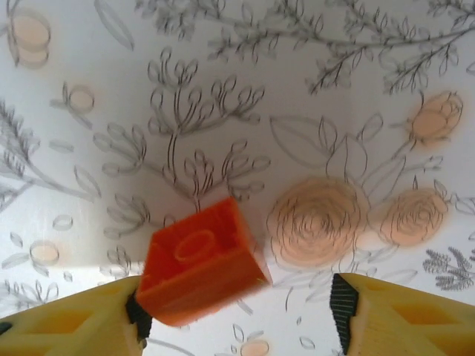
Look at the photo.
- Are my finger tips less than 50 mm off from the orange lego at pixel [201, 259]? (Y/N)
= Y
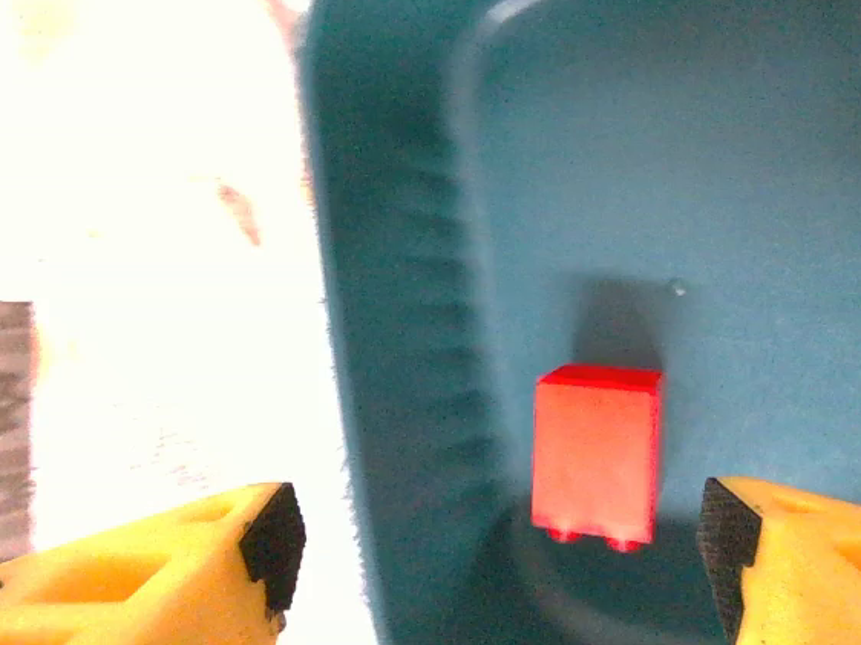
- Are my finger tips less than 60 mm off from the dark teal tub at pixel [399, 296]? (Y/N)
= N
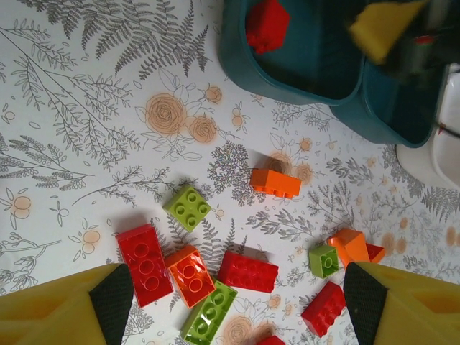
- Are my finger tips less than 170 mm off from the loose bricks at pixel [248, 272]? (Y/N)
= N
